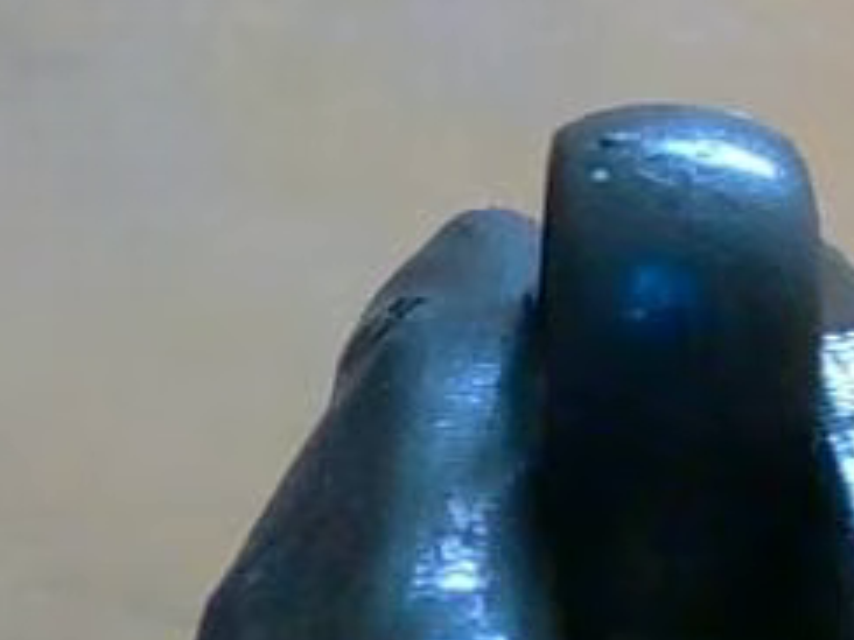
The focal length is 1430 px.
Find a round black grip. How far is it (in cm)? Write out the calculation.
Position in the image: (684, 218)
Edges: (542, 425), (812, 434)
Span in the image = √((812 − 542)² + (434 − 425)²) = 270 px
Physical span ≈ 1.3 cm
Depth = focal length × physical span ÷ span in the image = 1430 × 1.3 ÷ 270 = 6.9 cm
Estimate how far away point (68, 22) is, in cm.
53.8
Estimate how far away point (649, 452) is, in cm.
6.8
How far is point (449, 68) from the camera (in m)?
0.570
